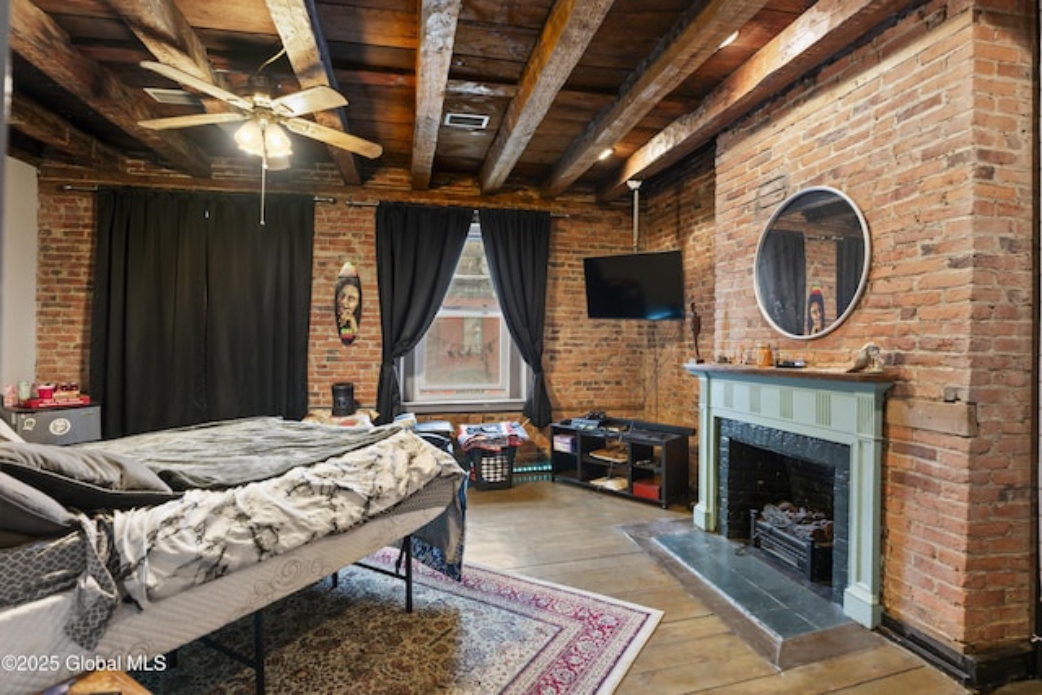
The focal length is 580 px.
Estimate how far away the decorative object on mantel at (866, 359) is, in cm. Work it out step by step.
Opposite edges: (848, 367), (880, 367)
Real size ≈ 14.6 cm
Apparent size = 880 − 848 = 32 px
Distance = focal length × real size ÷ apparent size = 580 × 14.6 ÷ 32 = 264.6 cm
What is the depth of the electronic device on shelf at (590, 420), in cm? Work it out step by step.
Opposite edges: (571, 425), (606, 416)
Real size ≈ 30.6 cm
Apparent size = √((606 − 571)² + (425 − 416)²) = 36 px
Distance = focal length × real size ÷ apparent size = 580 × 30.6 ÷ 36 = 493.0 cm
